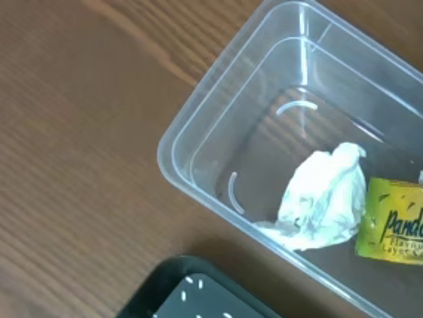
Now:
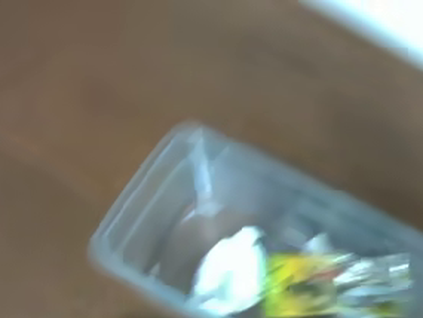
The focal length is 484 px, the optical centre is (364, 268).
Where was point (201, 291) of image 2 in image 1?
[285, 217]
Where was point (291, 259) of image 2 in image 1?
[399, 189]
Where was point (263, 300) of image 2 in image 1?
[357, 235]
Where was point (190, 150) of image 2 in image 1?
[293, 23]
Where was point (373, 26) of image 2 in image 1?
out of view
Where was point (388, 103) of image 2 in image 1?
out of view
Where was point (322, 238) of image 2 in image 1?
out of view
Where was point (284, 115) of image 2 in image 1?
out of view
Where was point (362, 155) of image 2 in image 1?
out of view
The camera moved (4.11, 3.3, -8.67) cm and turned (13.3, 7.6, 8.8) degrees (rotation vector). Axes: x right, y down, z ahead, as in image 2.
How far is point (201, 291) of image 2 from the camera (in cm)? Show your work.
Match in image 1: (285, 217)
Lens distortion: small
Without the rotation = (285, 217) rotated by (-13.3, -7.6, -8.8) degrees = (218, 348)
Parallax in y = 348 - 291 = 57 px
Pixels from centre = 348 - 268 = 80 px
Depth = (focal length × move down - pixels from centre × move ahead) / parallax = (484 × 3.3 - 80 × (-8.67)) / 57 = (1597.2 - (-693.6)) / 57 = 2290.8 / 57 = 40.2 cm
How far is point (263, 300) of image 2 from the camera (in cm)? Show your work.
Match in image 1: (357, 235)
Lens distortion: small
Without the rotation = (357, 235) rotated by (-13.3, -7.6, -8.8) degrees = (295, 355)
Parallax in y = 355 - 300 = 55 px
Pixels from centre = 355 - 268 = 87 px
Depth = (focal length × move down - pixels from centre × move ahead) / parallax = (484 × 3.3 - 87 × (-8.67)) / 55 = (1597.2 - (-754.29)) / 55 = 2351.49 / 55 = 42.8 cm
